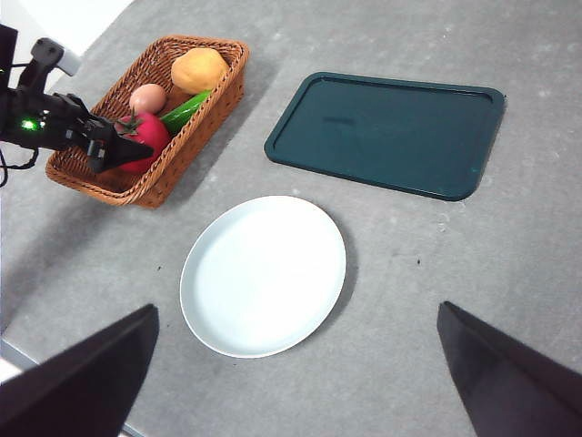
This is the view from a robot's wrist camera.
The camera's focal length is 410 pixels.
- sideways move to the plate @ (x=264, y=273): Left by 0.04 m.
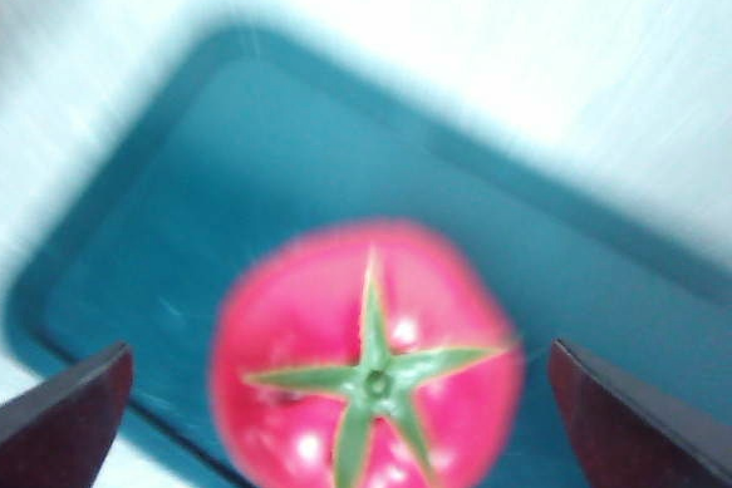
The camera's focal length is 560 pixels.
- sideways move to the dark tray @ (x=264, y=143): Left by 0.03 m.
